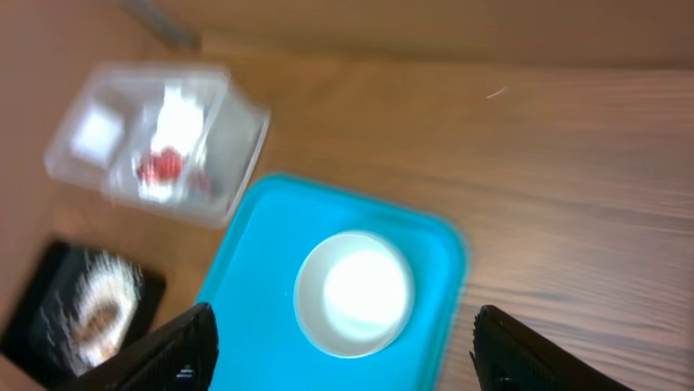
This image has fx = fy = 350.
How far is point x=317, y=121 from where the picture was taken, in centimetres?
50.2 cm

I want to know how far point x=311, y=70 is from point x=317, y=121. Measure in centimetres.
9.7 cm

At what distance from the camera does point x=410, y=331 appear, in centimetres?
35.1 cm

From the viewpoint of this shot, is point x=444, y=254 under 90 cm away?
Yep

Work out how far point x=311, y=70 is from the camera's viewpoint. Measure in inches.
21.3 in

